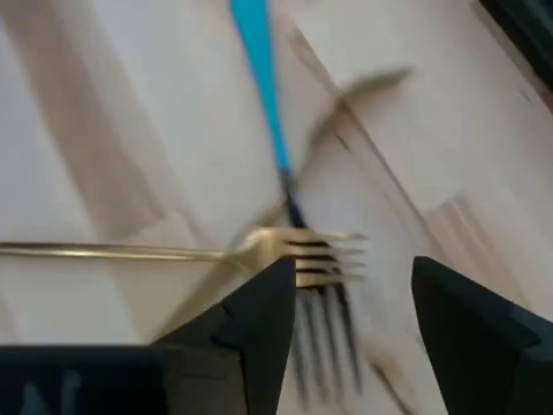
The planar move that aligns the end effector with the turquoise handle at 262,62 is 4.1 centimetres to the left and 5.8 centimetres up.
The in-plane displacement between the gripper axis and the utensil at 249,28 amounts to 4.8 centimetres to the left and 7.6 centimetres up.
The gold fork at 270,243 is positioned to the gripper's left.
To be level with the gold fork at 270,243, the gripper must still advance 5.2 centimetres.
Looking down the gripper's axis, the fingertips are behind the utensil at 249,28 by 12.3 centimetres.
For the fingertips to be even with the turquoise handle at 262,62, the arm must advance 11.2 centimetres.
